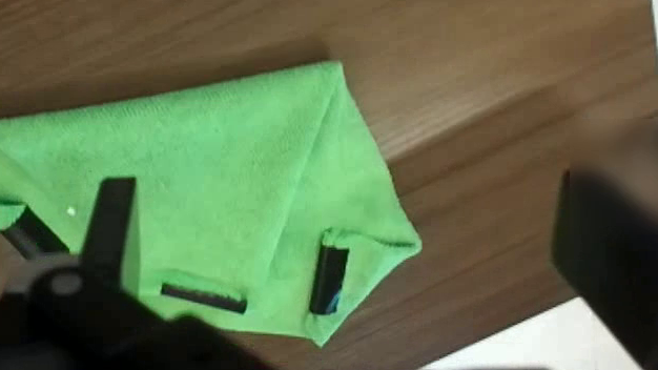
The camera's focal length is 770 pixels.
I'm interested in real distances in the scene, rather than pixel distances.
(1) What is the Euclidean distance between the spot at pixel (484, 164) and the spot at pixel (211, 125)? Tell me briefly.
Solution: It comes to 16.4 centimeters.
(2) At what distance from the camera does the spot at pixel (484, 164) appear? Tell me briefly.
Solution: The spot at pixel (484, 164) sits about 45.2 centimeters away.
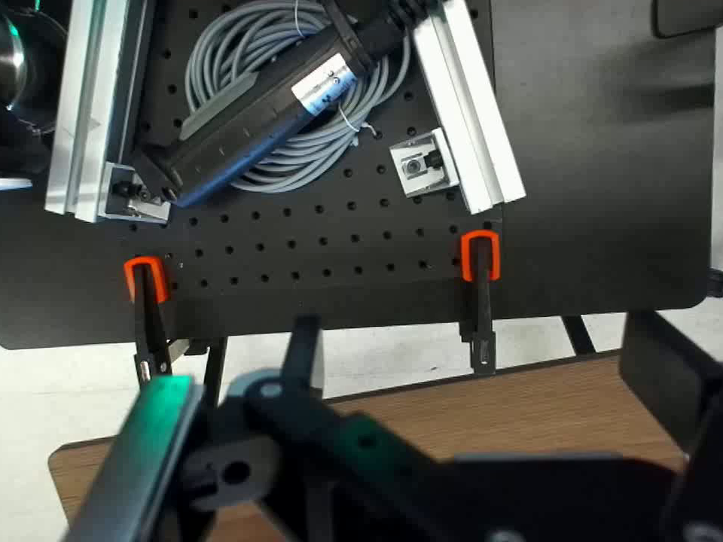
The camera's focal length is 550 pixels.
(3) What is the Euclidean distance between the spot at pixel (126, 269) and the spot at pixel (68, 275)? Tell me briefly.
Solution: It comes to 7.0 centimeters.
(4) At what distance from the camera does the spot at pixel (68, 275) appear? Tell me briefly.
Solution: The spot at pixel (68, 275) sits about 55.6 centimeters away.
